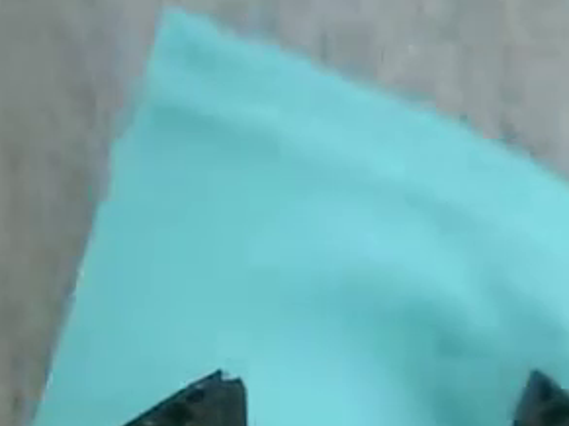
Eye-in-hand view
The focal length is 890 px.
Prompt: What is the depth value of the teal shirt at pixel (x=350, y=256), in millimetres? A rough figure will do.
Response: 178

Prompt: Less than 90 millimeters from the camera: is that where the spot at pixel (x=538, y=8) is? Answer yes or no.
Response: No.

Prompt: Tell me the distance from the viewpoint to the spot at pixel (x=397, y=71). I need it in millimetres. A rough figure will do.
Response: 175

Prompt: How far does the camera sit from the spot at pixel (x=43, y=372), in millimetres? A rough figure will do.
Response: 190

Prompt: Distance of the spot at pixel (x=173, y=307) from the lens, in millimetres? A rough figure will do.
Response: 182

Prompt: Work out how far the spot at pixel (x=517, y=36) is from the camera's viewpoint. I need it in millimetres. A rough figure will do.
Response: 173

